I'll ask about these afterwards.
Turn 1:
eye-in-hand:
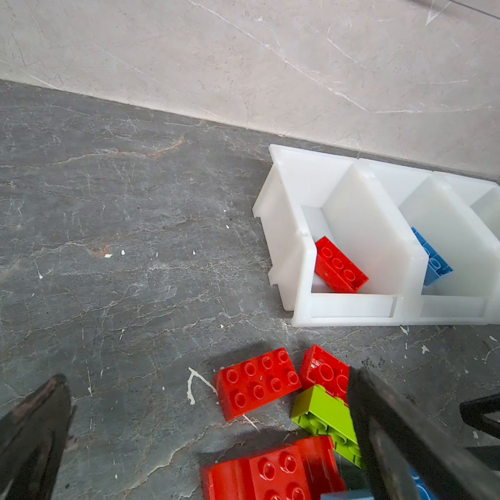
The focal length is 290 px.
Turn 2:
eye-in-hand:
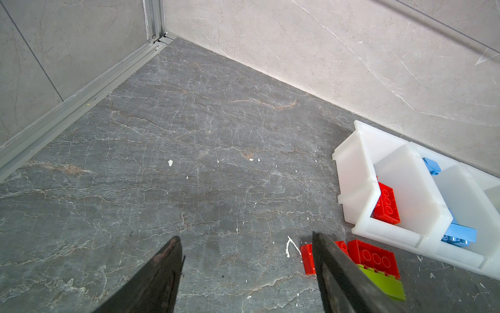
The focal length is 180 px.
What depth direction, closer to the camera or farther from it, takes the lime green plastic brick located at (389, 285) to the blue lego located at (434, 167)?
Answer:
farther
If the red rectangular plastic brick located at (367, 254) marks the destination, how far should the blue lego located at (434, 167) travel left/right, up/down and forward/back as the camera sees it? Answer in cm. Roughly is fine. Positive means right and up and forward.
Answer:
-19, -11, -9
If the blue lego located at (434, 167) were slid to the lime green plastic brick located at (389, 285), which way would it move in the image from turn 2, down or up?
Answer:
down
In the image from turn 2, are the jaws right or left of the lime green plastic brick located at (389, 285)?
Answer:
left
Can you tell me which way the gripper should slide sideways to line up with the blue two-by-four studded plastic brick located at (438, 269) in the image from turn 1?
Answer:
right
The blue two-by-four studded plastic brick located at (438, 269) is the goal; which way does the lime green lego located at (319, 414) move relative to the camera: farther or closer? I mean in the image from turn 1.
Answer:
farther
